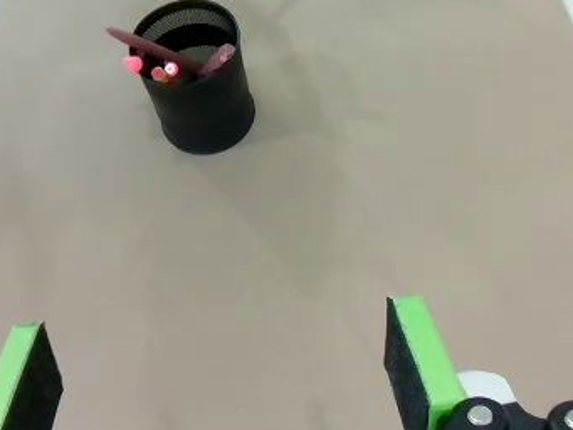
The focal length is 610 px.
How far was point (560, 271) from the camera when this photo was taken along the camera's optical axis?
43.9 cm

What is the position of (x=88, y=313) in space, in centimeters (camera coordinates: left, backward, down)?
(15.2, -45.2, 7.8)

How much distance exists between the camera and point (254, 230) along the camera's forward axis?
470 millimetres

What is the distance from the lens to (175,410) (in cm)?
41.9

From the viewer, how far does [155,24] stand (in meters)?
0.439

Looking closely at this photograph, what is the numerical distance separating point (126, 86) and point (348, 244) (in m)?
0.249

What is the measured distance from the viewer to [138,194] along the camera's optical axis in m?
0.491

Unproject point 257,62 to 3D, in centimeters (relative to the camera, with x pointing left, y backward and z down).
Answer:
(2.4, -53.4, -13.6)

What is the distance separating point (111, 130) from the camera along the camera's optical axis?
51.7cm

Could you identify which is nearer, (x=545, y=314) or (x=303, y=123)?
(x=545, y=314)

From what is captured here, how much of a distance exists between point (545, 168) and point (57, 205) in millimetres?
408

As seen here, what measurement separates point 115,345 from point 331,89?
0.907ft

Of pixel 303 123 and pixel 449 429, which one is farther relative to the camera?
pixel 303 123

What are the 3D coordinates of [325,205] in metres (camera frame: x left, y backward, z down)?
(-0.030, -0.475, -0.007)

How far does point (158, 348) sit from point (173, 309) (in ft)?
0.104

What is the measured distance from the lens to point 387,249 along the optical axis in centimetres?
45.7

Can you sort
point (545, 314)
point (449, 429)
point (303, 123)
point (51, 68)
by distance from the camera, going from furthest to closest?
1. point (51, 68)
2. point (303, 123)
3. point (545, 314)
4. point (449, 429)

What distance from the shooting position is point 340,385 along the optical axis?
41.9 cm

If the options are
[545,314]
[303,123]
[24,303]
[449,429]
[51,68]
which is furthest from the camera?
[51,68]

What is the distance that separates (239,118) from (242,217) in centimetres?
7.9

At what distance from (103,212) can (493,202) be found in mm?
314

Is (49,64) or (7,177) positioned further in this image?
(49,64)

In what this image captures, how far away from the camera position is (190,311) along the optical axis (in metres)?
0.448
